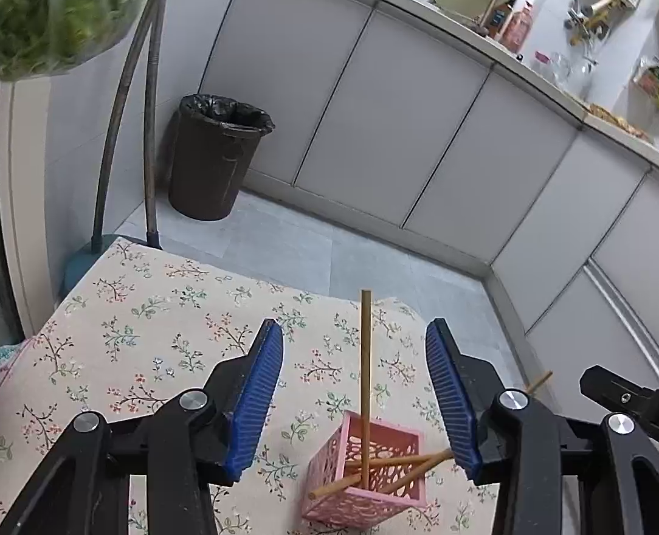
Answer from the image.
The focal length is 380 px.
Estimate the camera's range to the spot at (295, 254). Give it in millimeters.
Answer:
Its depth is about 1088 millimeters.
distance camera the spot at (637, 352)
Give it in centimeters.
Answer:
Roughly 63.9 centimeters.
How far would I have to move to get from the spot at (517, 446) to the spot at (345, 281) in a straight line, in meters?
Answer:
I get 1.026 meters.
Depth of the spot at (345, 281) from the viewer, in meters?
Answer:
That's 1.090 meters.
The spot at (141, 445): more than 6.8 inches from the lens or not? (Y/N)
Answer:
N
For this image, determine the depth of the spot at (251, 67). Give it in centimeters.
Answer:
Its depth is about 98.7 centimeters.
